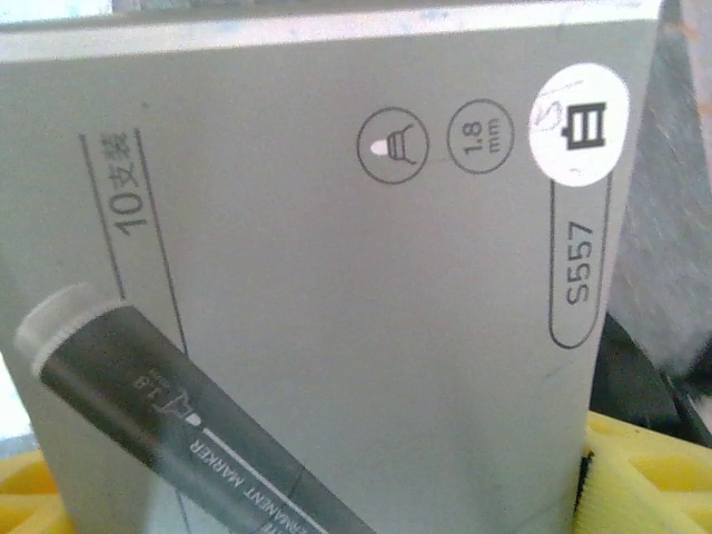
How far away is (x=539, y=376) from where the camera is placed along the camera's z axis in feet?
0.199

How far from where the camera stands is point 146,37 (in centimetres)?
3.9

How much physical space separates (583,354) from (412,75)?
45 millimetres

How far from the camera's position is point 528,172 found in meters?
0.050

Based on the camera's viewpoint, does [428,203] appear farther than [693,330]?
No

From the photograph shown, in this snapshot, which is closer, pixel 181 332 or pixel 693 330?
pixel 181 332

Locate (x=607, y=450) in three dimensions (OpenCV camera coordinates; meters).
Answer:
(0.041, 0.029, 0.070)

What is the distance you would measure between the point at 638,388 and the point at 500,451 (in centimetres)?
22.9

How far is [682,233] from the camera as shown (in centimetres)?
43.3

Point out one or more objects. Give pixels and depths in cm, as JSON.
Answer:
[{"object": "grey rectangular card marker box", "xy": [334, 245], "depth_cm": 4.9}]

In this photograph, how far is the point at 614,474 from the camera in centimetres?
6.4

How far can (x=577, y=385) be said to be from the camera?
63 millimetres

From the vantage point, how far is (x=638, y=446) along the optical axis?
0.071 meters

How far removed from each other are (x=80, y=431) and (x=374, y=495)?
39 mm

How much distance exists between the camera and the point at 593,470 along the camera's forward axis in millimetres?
69

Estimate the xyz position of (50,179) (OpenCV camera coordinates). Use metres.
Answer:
(-0.028, -0.008, 0.041)

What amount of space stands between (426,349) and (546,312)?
17 millimetres

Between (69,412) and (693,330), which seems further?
(693,330)
